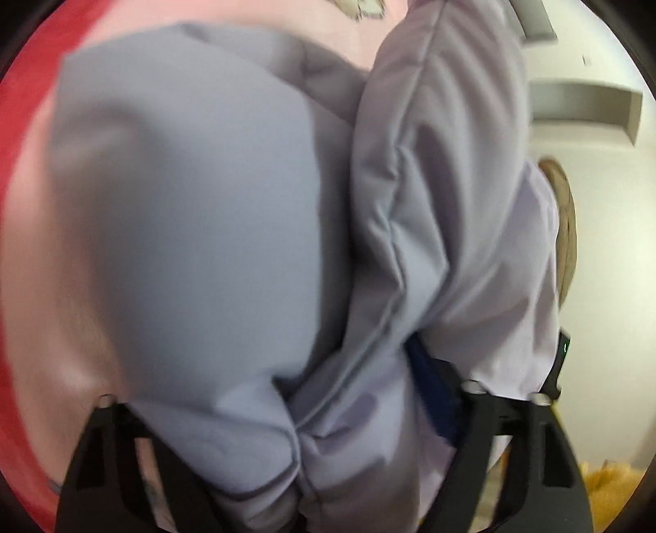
Question: Which is the more distant of the surface at (254, 412) and the surface at (404, 402)?
Answer: surface at (404, 402)

Question: What distance separates the surface at (426, 202) from the camera? I need it in m. Roughly is fine. Just the number.
Answer: 0.07

Question: need distance the surface at (426, 202) to the surface at (351, 361)
I need it in m. Roughly is fine. Just the number.
Answer: 0.05

Question: Less than 0.1 m from the camera: is that where the surface at (351, 361) is?
Answer: Yes.

Question: depth from camera for the surface at (365, 130)
I need it in m. Roughly is fine. Just the number.
Answer: 0.07

Question: Please report the distance between the lens and the surface at (299, 171). I need it in m. Roughly is fine. Just the number.
Answer: 0.06

